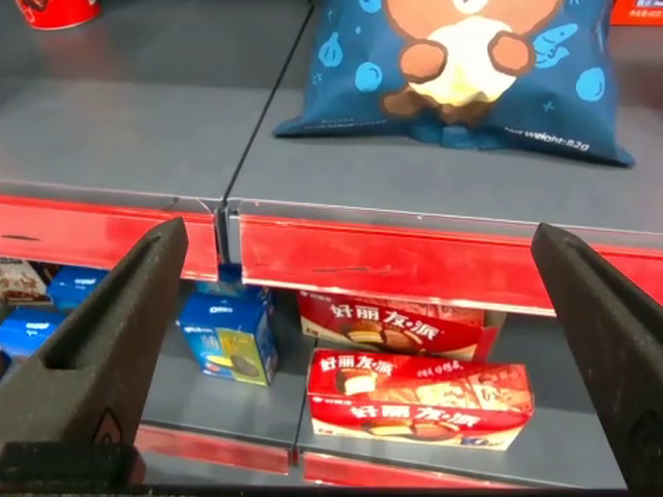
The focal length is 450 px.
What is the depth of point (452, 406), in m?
0.456
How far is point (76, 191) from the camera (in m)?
0.265
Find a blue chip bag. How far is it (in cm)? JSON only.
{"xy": [481, 75], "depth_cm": 25.2}
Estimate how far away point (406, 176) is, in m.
0.262
